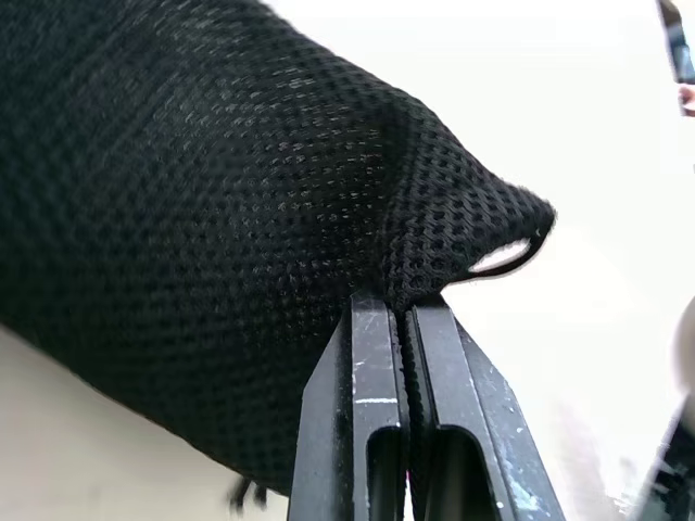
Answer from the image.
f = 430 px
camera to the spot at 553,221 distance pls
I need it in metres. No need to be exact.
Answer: About 0.09 metres.
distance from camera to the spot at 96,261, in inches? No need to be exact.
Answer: About 4 inches.
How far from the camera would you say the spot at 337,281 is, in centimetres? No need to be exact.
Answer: About 10 centimetres.
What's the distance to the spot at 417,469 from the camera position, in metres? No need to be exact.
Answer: About 0.06 metres.
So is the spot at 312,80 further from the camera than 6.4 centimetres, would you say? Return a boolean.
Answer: True
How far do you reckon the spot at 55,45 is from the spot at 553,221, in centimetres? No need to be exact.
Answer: About 11 centimetres.
